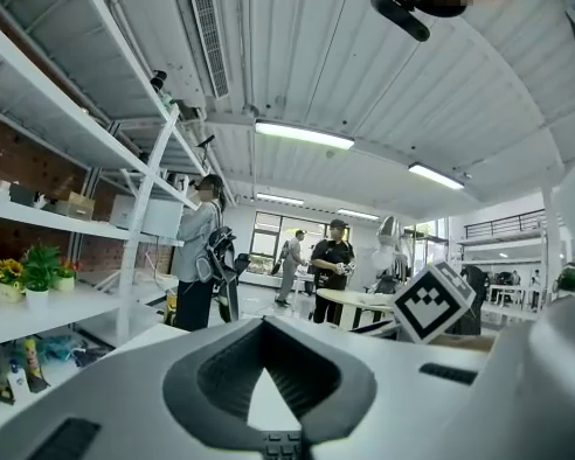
Measured from the camera, the closer of point x=224, y=83 and point x=156, y=337 is point x=156, y=337.
A straight line from point x=274, y=185 to point x=247, y=249 would be 2.1 metres long.
The distance separating point x=178, y=140 and point x=224, y=83 is roughly 0.8 metres.
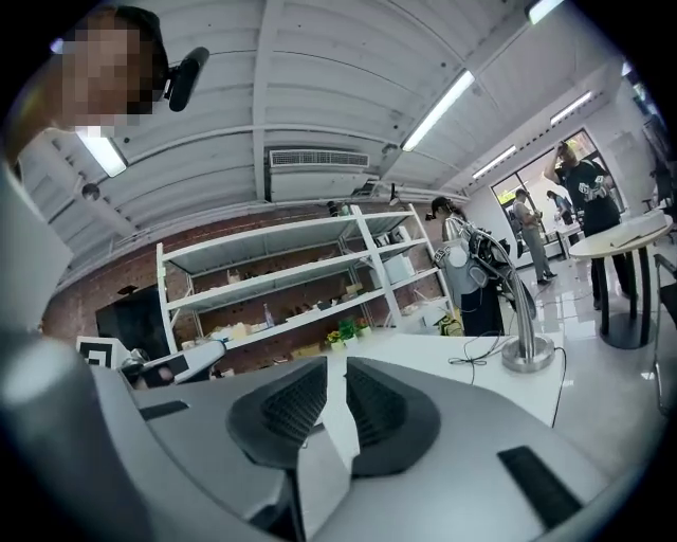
Measured from the camera, the closer of point x=470, y=160 and point x=300, y=329 is point x=300, y=329.
A straight line from point x=321, y=179 to point x=410, y=285 would be 2.1 metres long.
The distance separating point x=470, y=160 and point x=300, y=329 is roughly 4.4 metres.
